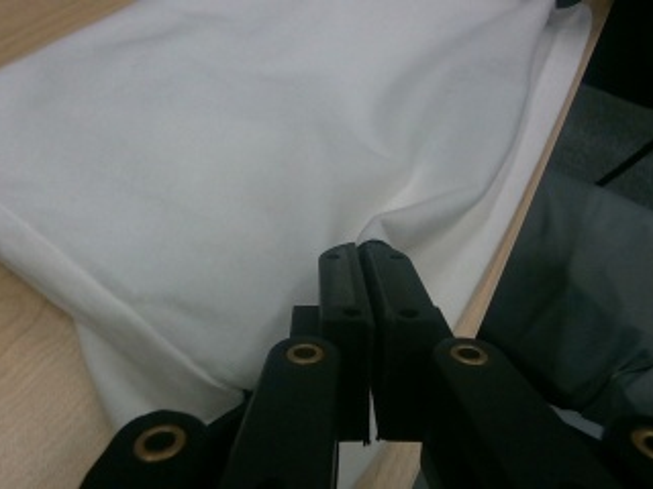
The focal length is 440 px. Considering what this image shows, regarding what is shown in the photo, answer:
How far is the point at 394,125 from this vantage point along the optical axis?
194 mm

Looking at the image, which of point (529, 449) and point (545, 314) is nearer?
point (529, 449)

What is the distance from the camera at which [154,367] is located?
0.349 ft

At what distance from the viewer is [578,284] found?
1.062 ft

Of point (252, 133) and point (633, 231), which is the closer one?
point (252, 133)

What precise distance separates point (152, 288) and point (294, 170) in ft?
0.245

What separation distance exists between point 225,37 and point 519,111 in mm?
144

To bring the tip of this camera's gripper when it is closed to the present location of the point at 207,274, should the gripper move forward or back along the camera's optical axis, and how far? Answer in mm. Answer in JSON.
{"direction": "forward", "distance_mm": 20}

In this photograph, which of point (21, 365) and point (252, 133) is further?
point (252, 133)

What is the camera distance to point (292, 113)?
19.2 centimetres

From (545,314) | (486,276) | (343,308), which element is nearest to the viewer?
(343,308)

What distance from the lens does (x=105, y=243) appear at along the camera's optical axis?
13.5cm

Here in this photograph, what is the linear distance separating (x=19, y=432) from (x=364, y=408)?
9.4 cm

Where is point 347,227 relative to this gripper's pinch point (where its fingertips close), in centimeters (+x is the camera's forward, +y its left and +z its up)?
(5.0, -0.1, 1.4)

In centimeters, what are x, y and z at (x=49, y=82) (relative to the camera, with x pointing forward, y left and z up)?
(18.4, 11.7, 6.9)

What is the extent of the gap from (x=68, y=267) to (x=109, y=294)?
0.015m

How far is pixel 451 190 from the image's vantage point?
0.178m

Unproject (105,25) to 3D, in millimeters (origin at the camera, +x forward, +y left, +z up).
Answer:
(210, 107, 106)

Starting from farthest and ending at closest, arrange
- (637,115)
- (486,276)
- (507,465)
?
(637,115)
(486,276)
(507,465)

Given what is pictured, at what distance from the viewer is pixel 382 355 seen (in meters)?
0.077

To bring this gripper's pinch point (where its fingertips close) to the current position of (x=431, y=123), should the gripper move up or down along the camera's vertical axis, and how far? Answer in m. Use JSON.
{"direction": "up", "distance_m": 0.061}

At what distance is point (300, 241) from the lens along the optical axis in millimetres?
155

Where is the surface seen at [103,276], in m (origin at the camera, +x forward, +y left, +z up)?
(0.124, 0.063, -0.009)

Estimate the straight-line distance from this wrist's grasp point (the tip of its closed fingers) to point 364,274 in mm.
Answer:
10

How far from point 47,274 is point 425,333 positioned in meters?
0.102

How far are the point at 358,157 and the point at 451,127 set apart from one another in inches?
1.88

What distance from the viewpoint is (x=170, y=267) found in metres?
0.132
